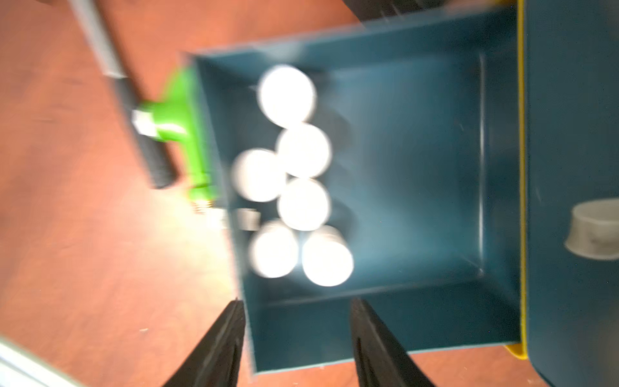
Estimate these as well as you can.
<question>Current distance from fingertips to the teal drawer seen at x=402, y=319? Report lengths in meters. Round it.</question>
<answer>About 0.12 m.</answer>
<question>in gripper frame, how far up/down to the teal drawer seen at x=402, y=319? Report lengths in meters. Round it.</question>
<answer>0.07 m down.</answer>
